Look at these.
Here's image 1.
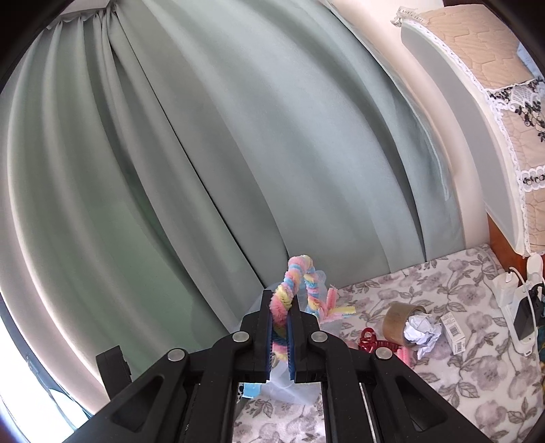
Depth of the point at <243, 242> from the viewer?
60.6cm
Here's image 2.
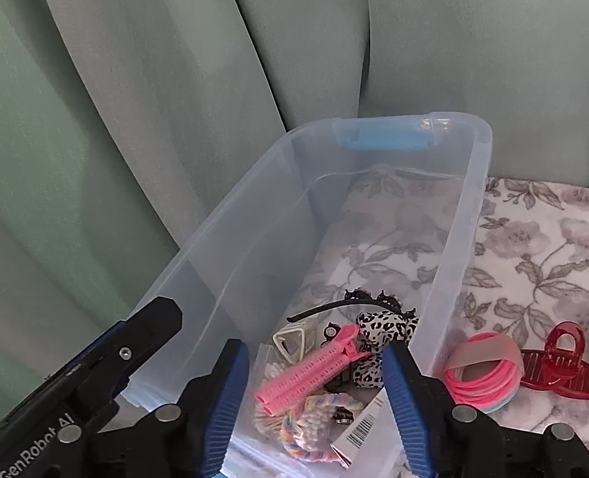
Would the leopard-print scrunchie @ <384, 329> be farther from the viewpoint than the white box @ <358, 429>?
yes
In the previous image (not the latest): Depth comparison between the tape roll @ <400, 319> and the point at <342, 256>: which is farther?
the point at <342, 256>
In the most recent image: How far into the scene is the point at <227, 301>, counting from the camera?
29.6cm
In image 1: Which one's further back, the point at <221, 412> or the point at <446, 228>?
the point at <446, 228>
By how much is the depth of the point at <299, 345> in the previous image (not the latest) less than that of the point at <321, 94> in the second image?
29.3cm
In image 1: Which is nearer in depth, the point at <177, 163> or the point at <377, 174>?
the point at <377, 174>
